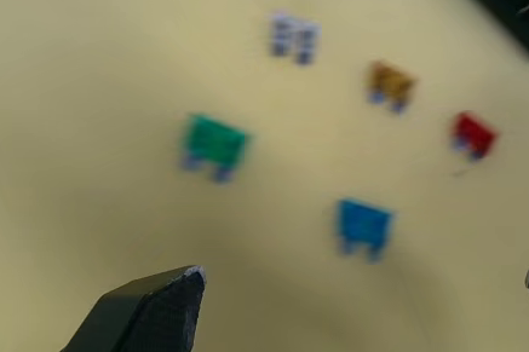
The real-world width of the blue fuse at (363, 223) is close to 0.8 in.
